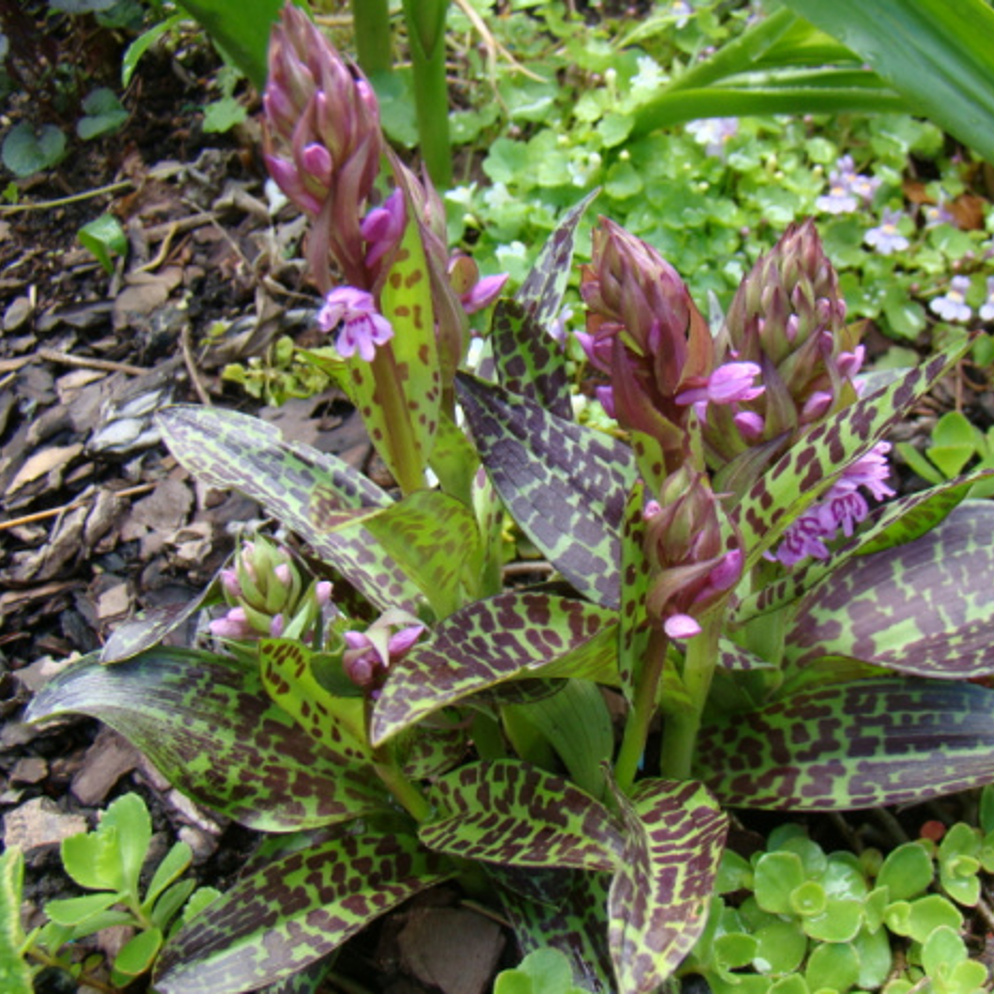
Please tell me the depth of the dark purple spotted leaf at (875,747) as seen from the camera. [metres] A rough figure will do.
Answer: 0.39 metres.
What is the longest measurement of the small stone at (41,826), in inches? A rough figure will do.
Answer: 1 inch.
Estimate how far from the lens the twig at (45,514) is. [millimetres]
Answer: 514 millimetres.
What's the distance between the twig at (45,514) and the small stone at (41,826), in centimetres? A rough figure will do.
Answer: 12 centimetres.
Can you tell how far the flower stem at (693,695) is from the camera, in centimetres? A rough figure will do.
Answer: 37 centimetres.
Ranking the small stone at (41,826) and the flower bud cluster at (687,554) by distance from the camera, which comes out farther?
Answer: The small stone.
